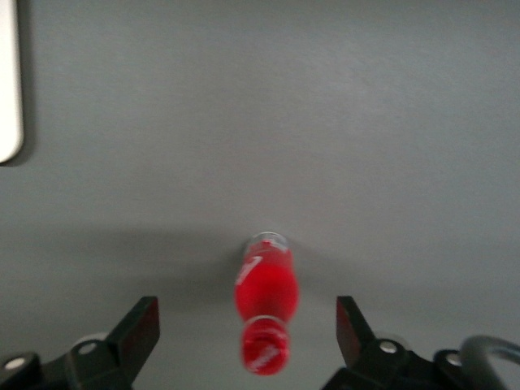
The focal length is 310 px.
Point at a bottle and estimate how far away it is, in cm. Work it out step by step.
Position in the image: (266, 284)
Edges: (236, 303), (296, 303)
Apparent span = 296 − 236 = 60 px
Real span ≈ 4.5 cm
Depth = focal length × real span ÷ apparent span = 310 × 4.5 ÷ 60 = 23.2 cm
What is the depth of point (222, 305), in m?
0.36
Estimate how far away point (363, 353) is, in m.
0.10
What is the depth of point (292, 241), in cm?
35.5
